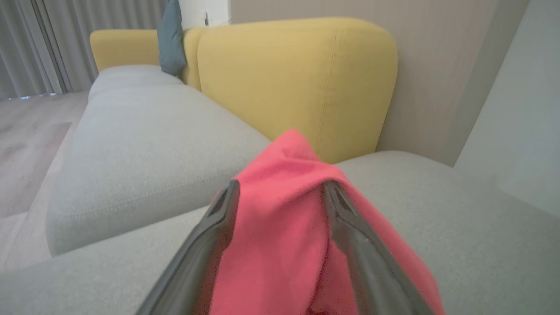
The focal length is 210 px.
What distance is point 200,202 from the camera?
479 millimetres

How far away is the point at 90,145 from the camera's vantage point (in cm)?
54.8

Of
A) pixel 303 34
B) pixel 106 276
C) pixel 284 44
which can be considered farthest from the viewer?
pixel 284 44

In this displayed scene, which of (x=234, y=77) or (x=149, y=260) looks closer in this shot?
(x=149, y=260)

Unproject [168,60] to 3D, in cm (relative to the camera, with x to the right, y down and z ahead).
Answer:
(-79.8, -76.7, 150.7)

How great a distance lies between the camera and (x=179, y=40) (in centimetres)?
141.0

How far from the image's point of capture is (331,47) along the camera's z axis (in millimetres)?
494

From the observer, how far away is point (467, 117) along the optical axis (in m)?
0.632

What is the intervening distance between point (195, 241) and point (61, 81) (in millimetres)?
3668

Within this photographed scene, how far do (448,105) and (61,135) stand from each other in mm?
2186

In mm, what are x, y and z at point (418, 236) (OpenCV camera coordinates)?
(198, 99, 303)

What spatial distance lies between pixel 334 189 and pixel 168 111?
0.846m

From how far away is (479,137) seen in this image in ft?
2.331

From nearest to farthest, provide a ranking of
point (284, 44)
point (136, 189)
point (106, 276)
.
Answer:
point (106, 276)
point (136, 189)
point (284, 44)

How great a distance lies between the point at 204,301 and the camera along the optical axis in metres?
0.063

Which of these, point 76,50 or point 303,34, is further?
point 76,50

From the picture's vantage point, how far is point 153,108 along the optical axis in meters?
0.812

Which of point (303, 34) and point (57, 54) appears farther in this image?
point (57, 54)

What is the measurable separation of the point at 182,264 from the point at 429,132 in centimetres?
74.6

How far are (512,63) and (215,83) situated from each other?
115.7cm

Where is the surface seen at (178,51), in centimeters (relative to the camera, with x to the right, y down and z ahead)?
(-68.1, -77.8, 141.4)

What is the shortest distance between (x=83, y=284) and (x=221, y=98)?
98.0cm

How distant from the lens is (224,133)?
2.152 feet
